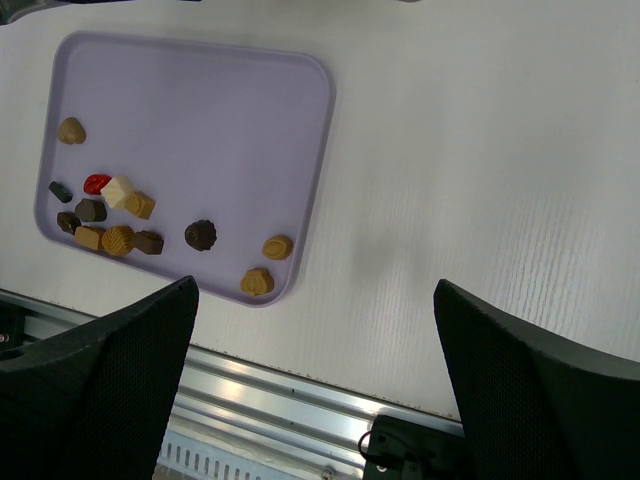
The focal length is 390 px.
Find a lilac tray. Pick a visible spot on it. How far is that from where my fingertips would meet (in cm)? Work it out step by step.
Where the fingertips would meet: at (314, 286), depth ≈ 14.9 cm
Lilac tray: at (214, 129), depth ≈ 36.0 cm
Ahead = object depth - fingertip depth = 36.0 - 14.9 = 21.1 cm
Right of the fingertips ≈ -9.6 cm
Down from the fingertips ≈ -11.9 cm
Total distance = sqrt(ahead^2 + right^2 + down^2) = sqrt(21.1^2 + (-9.6)^2 + (-11.9)^2) = 26.1 cm
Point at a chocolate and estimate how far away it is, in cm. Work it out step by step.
Location: (201, 237)
Edges: (185, 235), (216, 235)
Span in pixels = 216 - 185 = 31 px
True span ≈ 2.7 cm
Depth = focal length * true span / span in pixels = 390 * 2.7 / 31 = 34.0 cm
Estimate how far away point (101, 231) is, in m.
0.392
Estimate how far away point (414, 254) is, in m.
0.311
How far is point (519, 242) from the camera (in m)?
0.288
